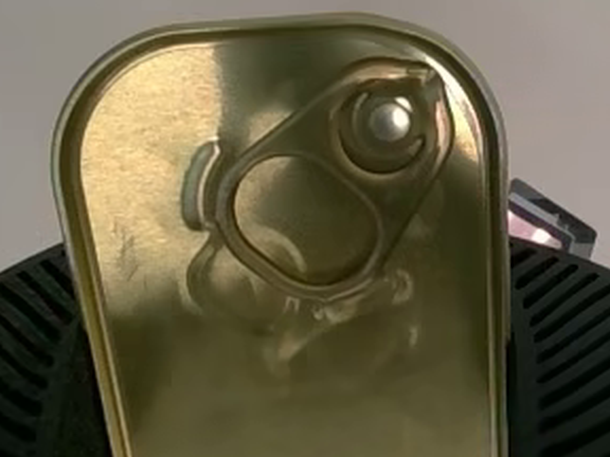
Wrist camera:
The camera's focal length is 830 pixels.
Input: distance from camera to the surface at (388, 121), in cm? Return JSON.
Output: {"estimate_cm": 9.6}
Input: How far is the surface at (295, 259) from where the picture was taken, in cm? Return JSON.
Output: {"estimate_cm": 10.0}
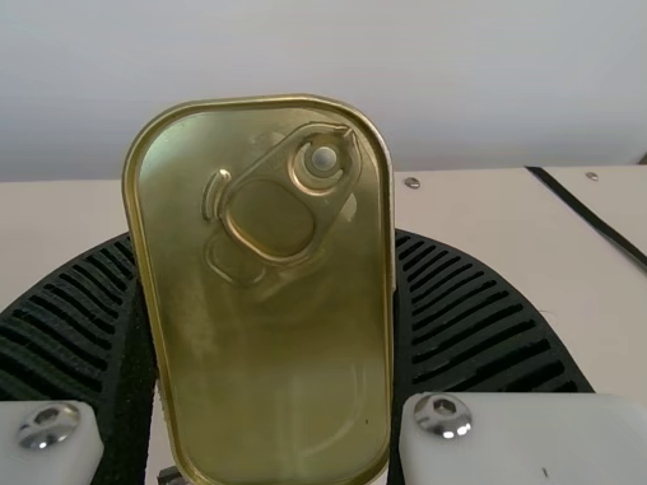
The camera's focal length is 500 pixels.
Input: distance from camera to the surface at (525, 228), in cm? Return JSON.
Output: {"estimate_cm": 41.6}
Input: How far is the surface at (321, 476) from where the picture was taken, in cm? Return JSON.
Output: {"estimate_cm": 10.9}
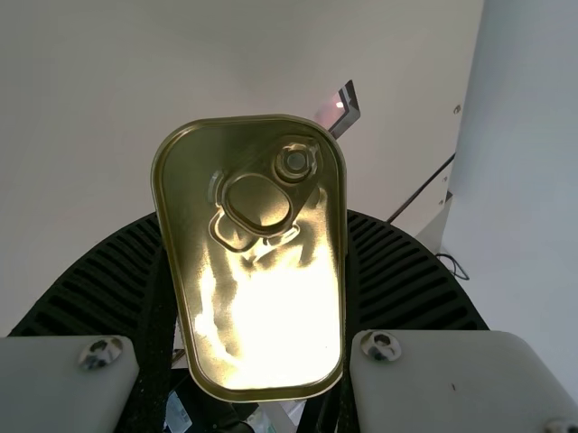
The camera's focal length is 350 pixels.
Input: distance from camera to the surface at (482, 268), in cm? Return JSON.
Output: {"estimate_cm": 104.9}
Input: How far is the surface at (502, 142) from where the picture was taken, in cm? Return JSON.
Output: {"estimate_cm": 61.2}
